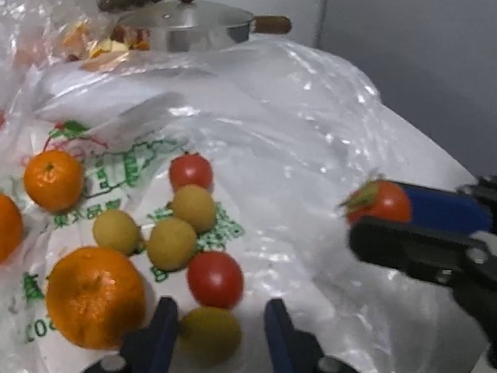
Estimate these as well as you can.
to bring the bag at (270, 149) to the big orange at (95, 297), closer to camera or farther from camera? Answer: closer
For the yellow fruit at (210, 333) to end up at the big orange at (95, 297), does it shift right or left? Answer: left
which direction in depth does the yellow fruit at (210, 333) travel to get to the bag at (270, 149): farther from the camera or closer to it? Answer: farther
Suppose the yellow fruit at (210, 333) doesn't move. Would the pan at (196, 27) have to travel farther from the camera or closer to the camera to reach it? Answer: closer
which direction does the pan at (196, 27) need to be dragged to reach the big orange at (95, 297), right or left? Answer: left
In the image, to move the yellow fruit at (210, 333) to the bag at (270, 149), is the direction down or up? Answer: up
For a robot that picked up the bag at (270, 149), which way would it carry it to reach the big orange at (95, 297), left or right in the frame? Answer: left
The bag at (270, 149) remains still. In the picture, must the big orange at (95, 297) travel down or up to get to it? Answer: up
